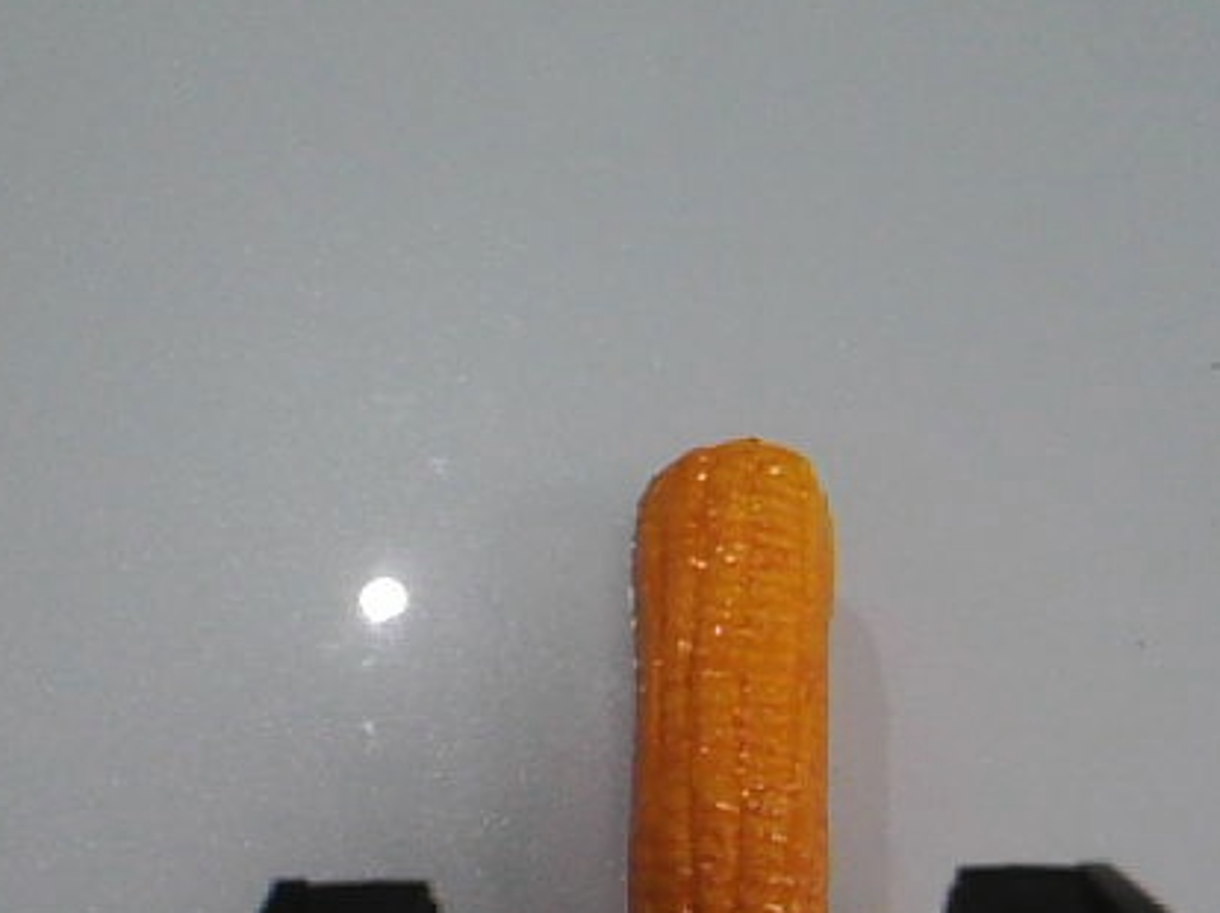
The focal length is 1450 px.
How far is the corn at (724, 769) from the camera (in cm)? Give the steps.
True span ≈ 3.8 cm
Opposite edges: (635, 769), (827, 771)
Span in pixels = √((827 − 635)² + (771 − 769)²) = 192 px
Distance from the camera = focal length × true span / span in pixels = 1450 × 3.8 / 192 = 28.7 cm
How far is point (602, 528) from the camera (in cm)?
35.5
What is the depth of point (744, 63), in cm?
43.6
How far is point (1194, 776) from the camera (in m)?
0.317
